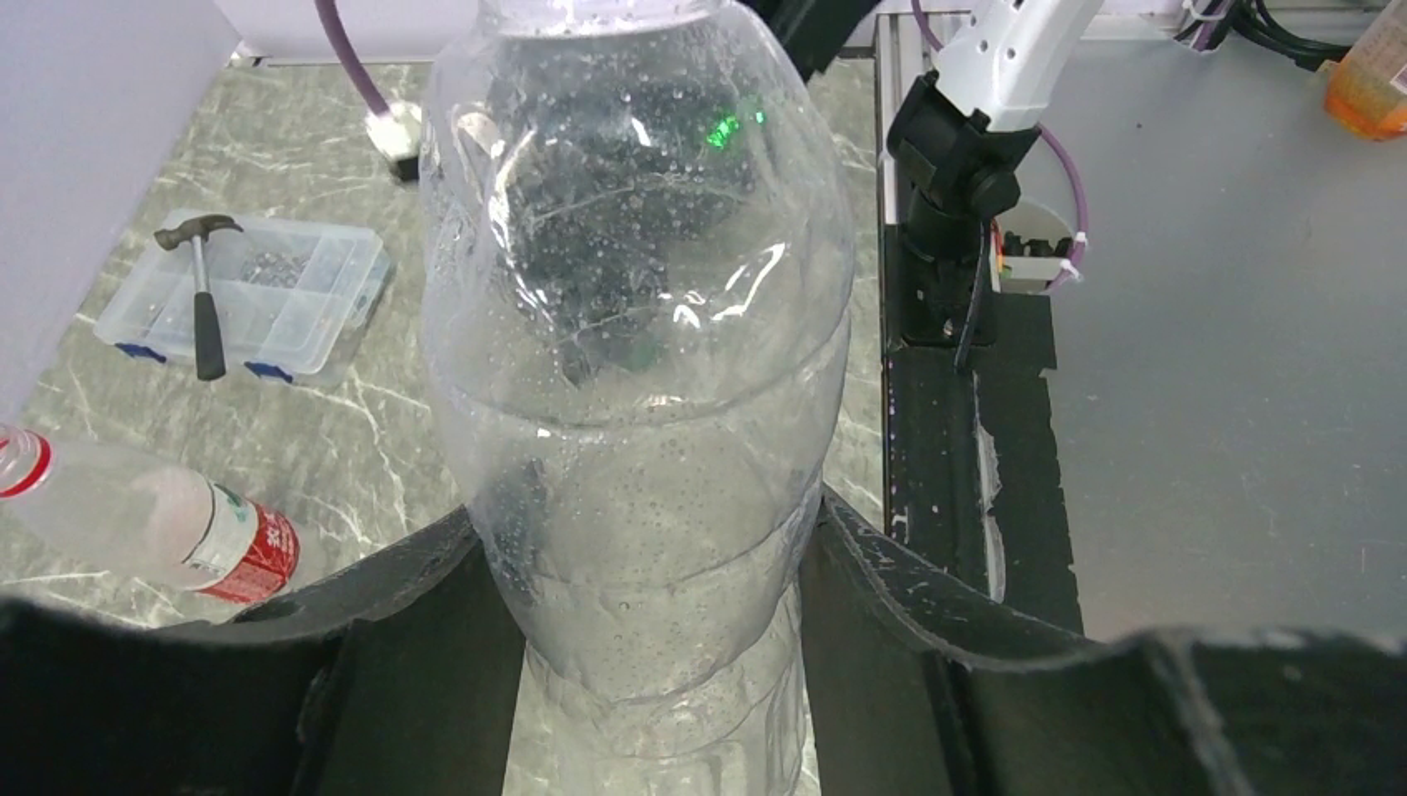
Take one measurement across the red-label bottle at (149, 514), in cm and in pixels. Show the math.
Real size: about 6.1 cm
Opposite edges: (132, 576), (165, 461)
Size in the image = sqrt((165 - 132)^2 + (576 - 461)^2) = 120 px
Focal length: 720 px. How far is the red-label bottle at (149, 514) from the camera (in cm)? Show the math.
Depth = focal length * real size / size in the image = 720 * 6.1 / 120 = 36.6 cm
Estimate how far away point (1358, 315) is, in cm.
52.8
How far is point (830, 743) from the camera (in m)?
0.11
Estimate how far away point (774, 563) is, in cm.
11.6
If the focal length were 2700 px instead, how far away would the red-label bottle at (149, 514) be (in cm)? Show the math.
Depth = focal length * real size / size in the image = 2700 * 6.1 / 120 = 137.2 cm
